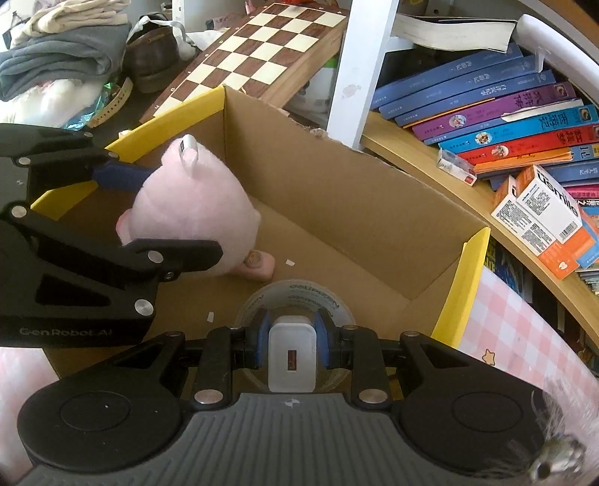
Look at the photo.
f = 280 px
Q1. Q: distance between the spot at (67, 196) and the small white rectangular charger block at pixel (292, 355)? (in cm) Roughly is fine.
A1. 17 centimeters

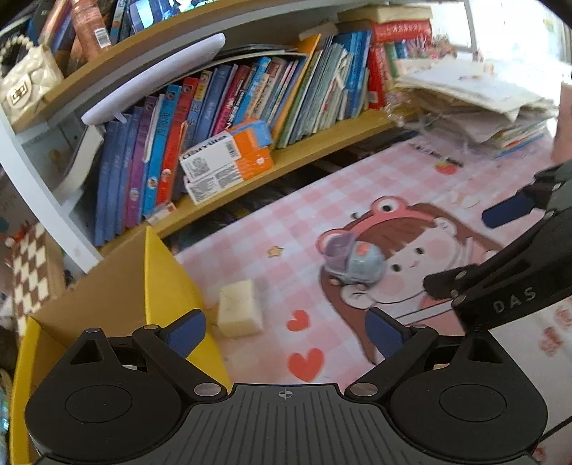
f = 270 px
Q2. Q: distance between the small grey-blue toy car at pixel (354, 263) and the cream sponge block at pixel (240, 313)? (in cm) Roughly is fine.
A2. 12 centimeters

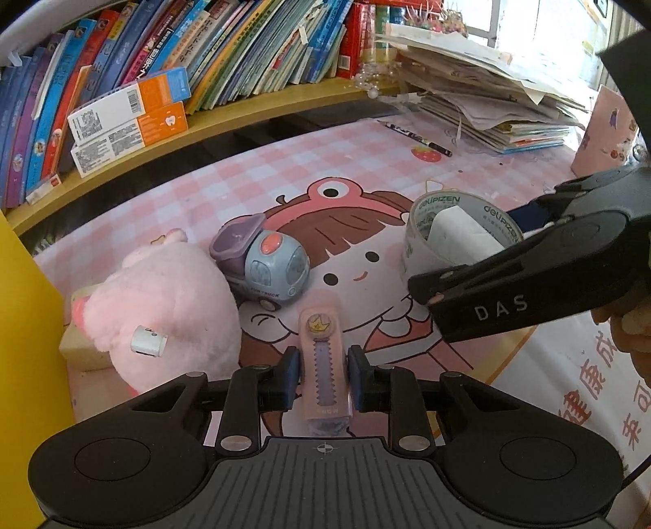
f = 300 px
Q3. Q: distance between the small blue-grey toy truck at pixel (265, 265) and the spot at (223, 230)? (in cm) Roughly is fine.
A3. 4 centimeters

